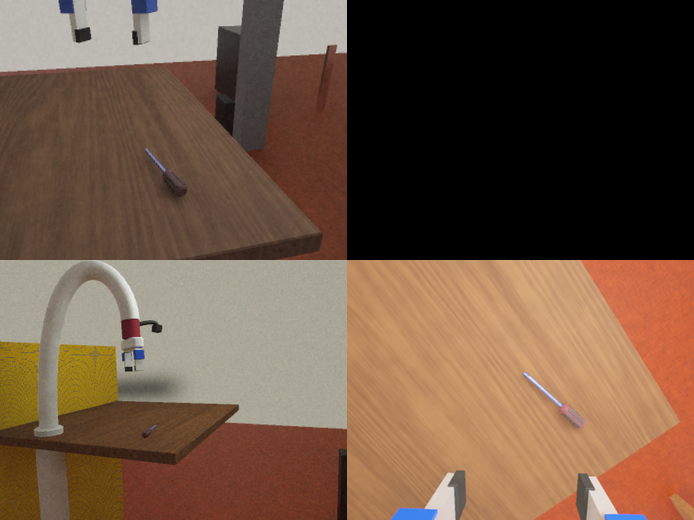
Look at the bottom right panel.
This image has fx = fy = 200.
Looking at this photo, what's the depth of the screwdriver @ [562, 407]? In millimeters, please. Roughly is fine. Answer in JSON.

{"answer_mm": 314}

Order pixel [474, 291] and pixel [639, 493] by distance to the camera: which is closest? Answer in JSON.

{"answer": "pixel [474, 291]"}

How far away from the viewer does pixel [497, 379] sit? In millimeters, please. Roughly is fine. Answer in JSON.

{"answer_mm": 320}

Distance of pixel [584, 371] from the lens? In millimeters, please. Roughly is fine. Answer in JSON.

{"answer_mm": 321}

Can you estimate how far pixel [639, 493] is from the screwdriver @ [562, 407]? In millimeters, please. Roughly is fine. Answer in JSON.

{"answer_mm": 1557}

does pixel [539, 408] sit further than 700 millimeters away from the lens
Answer in JSON.

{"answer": false}

Tell me how far it is between pixel [474, 291] and pixel [584, 371]. In millimeters, please. Roughly is fine. Answer in JSON.

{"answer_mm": 213}

Tell me if pixel [433, 376] is beyond 200 millimeters from the camera. Answer in JSON.

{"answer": true}

